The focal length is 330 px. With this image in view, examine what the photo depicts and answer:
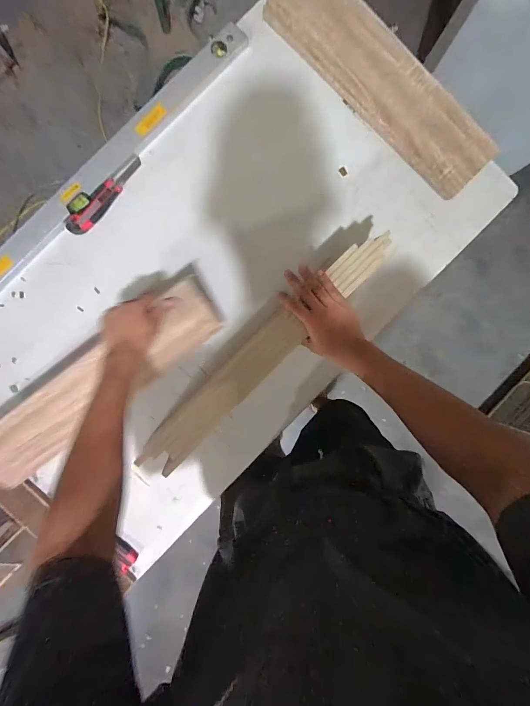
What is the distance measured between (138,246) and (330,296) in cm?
44.6

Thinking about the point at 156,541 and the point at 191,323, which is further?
the point at 156,541

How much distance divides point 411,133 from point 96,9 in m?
1.737

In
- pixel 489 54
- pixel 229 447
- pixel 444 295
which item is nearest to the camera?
pixel 229 447

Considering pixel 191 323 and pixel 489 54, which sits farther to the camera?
pixel 489 54

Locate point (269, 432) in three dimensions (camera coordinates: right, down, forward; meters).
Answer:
(0.009, 0.180, 0.760)

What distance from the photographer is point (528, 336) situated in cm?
156.7

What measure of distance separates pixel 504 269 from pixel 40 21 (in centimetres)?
235.5

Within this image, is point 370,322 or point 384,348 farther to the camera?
point 384,348

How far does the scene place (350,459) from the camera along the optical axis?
1.929 feet

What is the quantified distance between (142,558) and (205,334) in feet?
1.719

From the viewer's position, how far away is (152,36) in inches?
59.67

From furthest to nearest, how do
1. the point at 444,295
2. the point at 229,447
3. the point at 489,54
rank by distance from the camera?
the point at 444,295 → the point at 489,54 → the point at 229,447

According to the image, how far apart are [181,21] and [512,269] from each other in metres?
1.832

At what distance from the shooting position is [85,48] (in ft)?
5.194

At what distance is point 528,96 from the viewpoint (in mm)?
1115

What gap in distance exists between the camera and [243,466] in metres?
0.749

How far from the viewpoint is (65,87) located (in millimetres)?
1641

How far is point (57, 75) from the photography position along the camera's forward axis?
1.615m

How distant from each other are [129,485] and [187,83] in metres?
0.863

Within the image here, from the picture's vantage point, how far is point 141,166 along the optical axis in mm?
721

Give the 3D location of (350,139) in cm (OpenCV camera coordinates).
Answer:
(18.4, -46.3, 72.6)

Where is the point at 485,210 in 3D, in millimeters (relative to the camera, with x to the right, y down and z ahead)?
(491, -318, 747)
